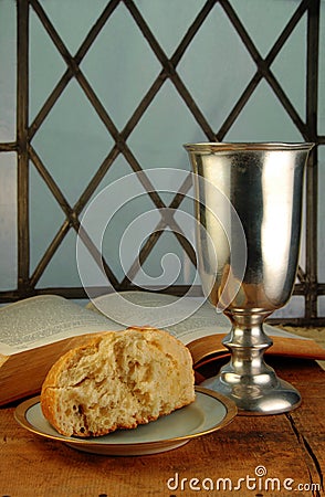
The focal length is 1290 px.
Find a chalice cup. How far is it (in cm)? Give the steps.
Location: (249, 255)
Edge pixels: (247, 145), (253, 412)
Size in the image = sqrt((253 - 247)^2 + (412 - 145)^2) = 267 px
Actual size: about 19.2 cm
Depth = focal length * actual size / size in the image = 1290 * 19.2 / 267 = 92.8 cm
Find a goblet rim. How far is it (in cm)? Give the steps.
Location: (247, 146)
Edge pixels: (184, 147), (314, 145)
Size in the image = sqrt((314 - 184)^2 + (147 - 145)^2) = 130 px
Actual size: about 9.2 cm
Depth = focal length * actual size / size in the image = 1290 * 9.2 / 130 = 91.3 cm
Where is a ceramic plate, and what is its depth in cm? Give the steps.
Location: (143, 435)
Edge pixels: (23, 426), (231, 420)
Size in the image = sqrt((231 - 23)^2 + (426 - 420)^2) = 208 px
Actual size: about 13.7 cm
Depth = focal length * actual size / size in the image = 1290 * 13.7 / 208 = 85.0 cm
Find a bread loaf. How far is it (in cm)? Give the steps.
Location: (117, 382)
Edge pixels: (41, 406), (191, 360)
Size in the image = sqrt((191 - 41)^2 + (406 - 360)^2) = 157 px
Actual size: about 10.4 cm
Depth = focal length * actual size / size in the image = 1290 * 10.4 / 157 = 85.5 cm
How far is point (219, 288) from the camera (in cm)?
93.7
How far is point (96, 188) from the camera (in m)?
1.342
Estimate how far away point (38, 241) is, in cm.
134.8
